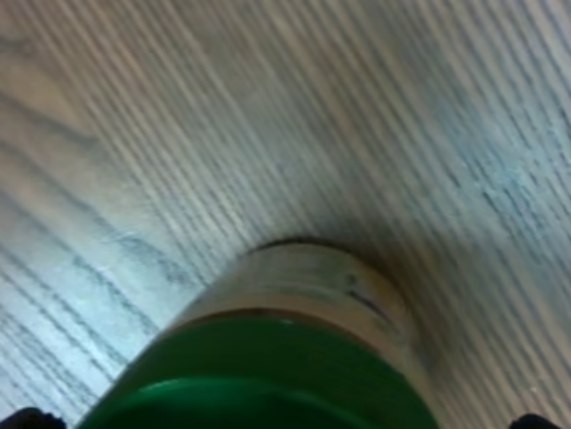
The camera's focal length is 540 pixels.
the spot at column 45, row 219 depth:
16.6 centimetres
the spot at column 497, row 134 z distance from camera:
14.1 centimetres
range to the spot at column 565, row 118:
13.7 centimetres
